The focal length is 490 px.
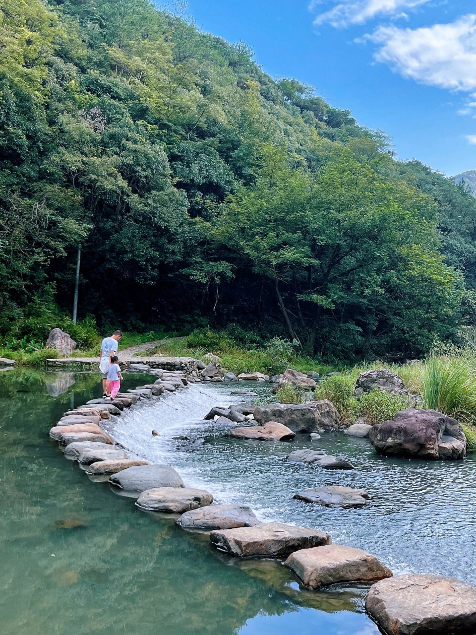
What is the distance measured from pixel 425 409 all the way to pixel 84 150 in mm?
17240

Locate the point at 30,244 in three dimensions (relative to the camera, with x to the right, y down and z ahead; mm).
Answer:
(-7949, -2808, 18641)

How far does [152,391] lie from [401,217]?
1655cm

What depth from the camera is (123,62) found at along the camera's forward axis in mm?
27094

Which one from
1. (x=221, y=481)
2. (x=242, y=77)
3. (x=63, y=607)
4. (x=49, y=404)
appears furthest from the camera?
(x=242, y=77)

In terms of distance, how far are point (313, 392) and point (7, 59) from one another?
16.4 m

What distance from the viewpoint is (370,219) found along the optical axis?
70.9 feet

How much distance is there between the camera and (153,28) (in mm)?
37469

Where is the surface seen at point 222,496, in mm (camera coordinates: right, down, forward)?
(-161, 1847, 5016)

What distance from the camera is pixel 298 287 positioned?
26109 millimetres

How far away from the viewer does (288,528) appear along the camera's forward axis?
386 centimetres

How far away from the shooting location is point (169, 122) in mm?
24766

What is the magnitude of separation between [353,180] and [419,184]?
21530mm

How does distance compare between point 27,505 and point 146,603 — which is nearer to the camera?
point 146,603

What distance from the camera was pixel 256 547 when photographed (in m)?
3.60

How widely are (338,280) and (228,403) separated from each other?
14.3 metres

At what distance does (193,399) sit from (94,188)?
42.1ft

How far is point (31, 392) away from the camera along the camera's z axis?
10492 millimetres

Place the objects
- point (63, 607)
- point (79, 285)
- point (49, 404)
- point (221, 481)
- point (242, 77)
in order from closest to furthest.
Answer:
point (63, 607), point (221, 481), point (49, 404), point (79, 285), point (242, 77)

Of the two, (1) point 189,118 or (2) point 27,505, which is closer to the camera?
(2) point 27,505

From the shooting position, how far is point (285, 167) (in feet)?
82.9

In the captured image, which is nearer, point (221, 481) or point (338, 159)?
point (221, 481)

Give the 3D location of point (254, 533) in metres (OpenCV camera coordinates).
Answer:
(0.12, 1.66, 3.74)
